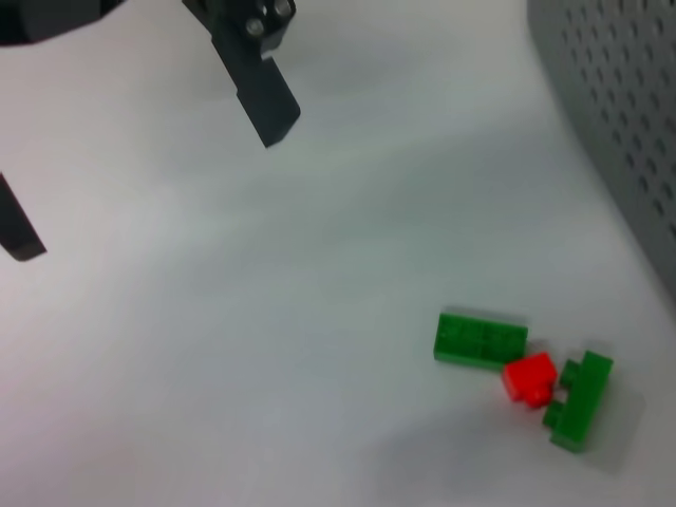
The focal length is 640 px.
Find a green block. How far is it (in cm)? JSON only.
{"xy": [472, 342], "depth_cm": 23.1}
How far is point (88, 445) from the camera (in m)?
0.245
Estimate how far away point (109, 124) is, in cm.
31.8
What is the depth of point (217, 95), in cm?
31.7
